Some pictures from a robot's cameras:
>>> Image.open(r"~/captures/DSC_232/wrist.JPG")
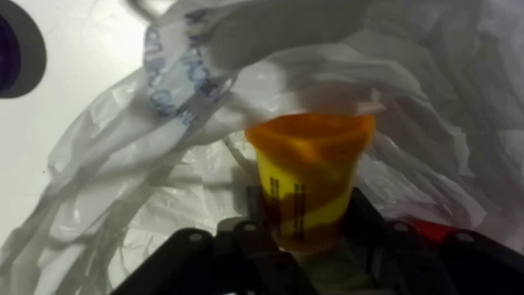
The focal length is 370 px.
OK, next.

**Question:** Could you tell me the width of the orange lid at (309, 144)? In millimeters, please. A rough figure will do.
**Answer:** 18 millimetres.

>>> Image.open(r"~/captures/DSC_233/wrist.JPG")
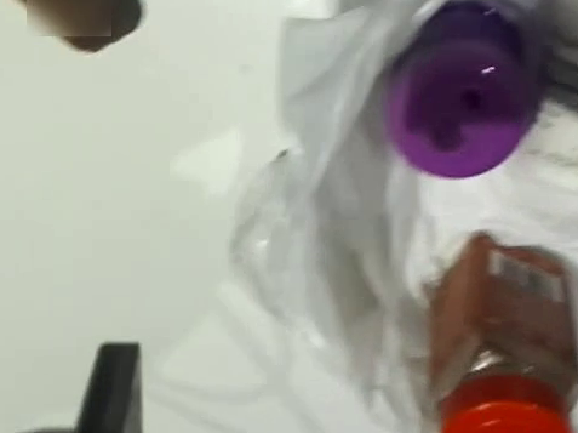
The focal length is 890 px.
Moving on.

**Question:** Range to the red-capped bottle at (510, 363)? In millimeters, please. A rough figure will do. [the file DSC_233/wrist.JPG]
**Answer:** 303 millimetres.

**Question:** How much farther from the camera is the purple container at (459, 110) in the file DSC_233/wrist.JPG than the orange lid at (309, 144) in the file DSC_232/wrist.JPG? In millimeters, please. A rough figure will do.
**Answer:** 162 millimetres.

